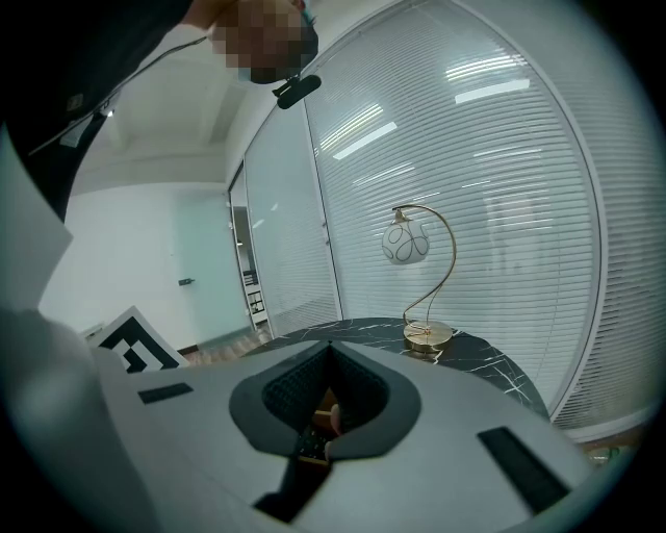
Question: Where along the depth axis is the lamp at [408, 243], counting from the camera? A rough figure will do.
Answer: 37 cm

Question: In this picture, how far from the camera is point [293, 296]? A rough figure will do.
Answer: 118 cm

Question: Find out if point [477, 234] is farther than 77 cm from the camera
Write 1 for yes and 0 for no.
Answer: 0

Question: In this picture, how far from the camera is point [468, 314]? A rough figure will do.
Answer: 44 cm

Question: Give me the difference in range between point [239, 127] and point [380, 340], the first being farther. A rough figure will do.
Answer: 109 cm

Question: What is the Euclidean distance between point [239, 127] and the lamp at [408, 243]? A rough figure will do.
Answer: 260 cm

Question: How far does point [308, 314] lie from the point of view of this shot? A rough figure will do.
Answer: 109 cm

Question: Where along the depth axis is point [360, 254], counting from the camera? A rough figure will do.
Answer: 72 cm

